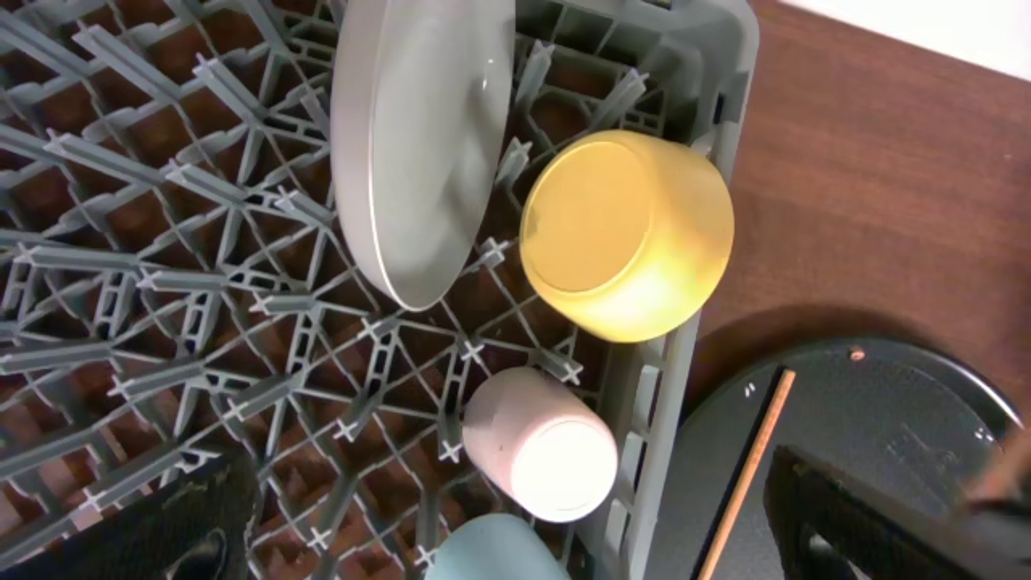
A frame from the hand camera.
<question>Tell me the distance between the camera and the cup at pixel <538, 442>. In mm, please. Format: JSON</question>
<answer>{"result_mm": 255}</answer>
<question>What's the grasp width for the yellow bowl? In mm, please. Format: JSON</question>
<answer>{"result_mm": 112}</answer>
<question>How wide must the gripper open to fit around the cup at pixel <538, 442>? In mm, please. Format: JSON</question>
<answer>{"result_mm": 61}</answer>
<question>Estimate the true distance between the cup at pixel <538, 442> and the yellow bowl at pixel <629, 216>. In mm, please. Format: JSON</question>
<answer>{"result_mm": 118}</answer>
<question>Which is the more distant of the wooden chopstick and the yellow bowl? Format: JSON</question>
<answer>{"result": "wooden chopstick"}</answer>
